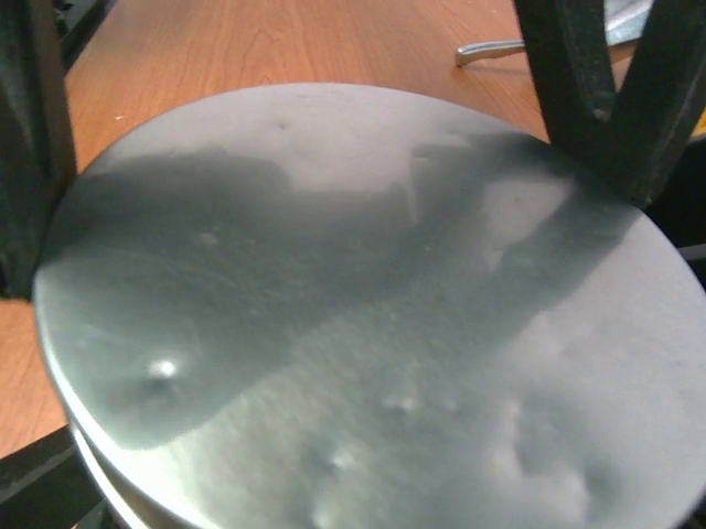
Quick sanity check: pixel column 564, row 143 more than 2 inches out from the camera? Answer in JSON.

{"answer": true}

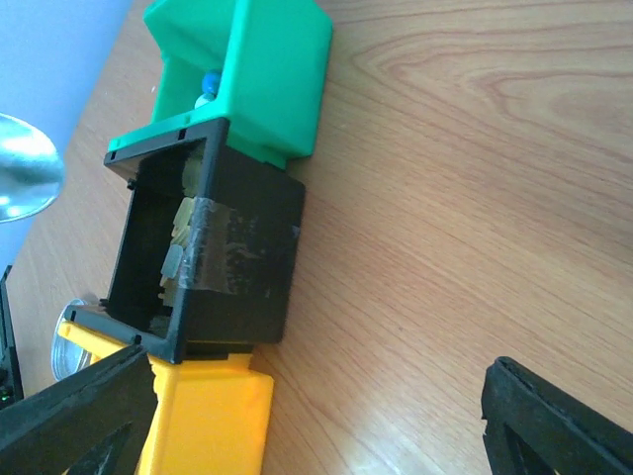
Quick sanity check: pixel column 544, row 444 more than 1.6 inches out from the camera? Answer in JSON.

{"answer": true}

